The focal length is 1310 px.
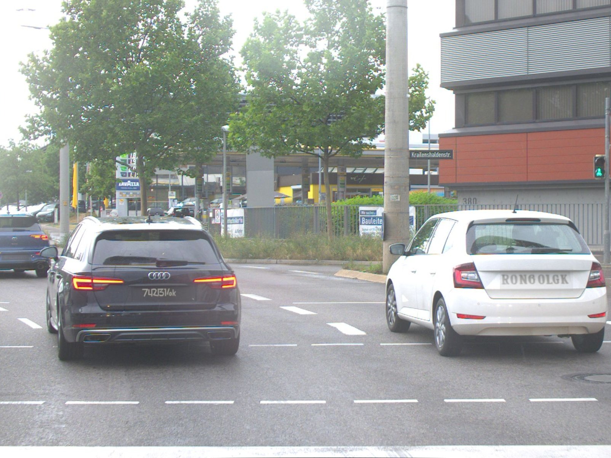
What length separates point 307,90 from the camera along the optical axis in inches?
1448

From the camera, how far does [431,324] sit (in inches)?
544

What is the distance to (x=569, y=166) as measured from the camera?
48012mm

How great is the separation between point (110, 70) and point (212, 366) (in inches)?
1255

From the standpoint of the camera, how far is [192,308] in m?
11.9

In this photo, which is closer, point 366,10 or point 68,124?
point 366,10

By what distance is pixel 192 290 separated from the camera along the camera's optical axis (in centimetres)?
1190

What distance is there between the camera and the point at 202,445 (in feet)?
27.7

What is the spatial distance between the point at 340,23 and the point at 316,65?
4.68 feet

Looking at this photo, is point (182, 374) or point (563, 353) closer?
point (182, 374)

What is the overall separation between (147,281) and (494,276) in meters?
3.22

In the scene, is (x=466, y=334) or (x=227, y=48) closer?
(x=466, y=334)

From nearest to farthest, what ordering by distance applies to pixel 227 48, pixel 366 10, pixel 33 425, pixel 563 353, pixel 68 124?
pixel 33 425 → pixel 563 353 → pixel 366 10 → pixel 227 48 → pixel 68 124

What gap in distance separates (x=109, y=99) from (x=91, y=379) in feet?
105

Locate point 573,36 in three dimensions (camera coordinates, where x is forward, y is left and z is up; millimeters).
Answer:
(48062, -9850, 7055)

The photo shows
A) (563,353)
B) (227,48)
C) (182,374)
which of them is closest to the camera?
(182,374)

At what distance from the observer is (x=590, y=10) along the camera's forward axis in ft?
157

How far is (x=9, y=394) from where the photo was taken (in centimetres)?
1078

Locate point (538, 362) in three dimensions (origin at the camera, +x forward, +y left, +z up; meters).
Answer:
(12.56, -2.24, -1.27)

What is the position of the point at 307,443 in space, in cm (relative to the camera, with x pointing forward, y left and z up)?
(842, -1, -137)

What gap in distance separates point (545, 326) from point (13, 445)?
5.57 m

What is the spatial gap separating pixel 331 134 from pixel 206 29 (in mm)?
11029

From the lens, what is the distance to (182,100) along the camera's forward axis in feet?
146
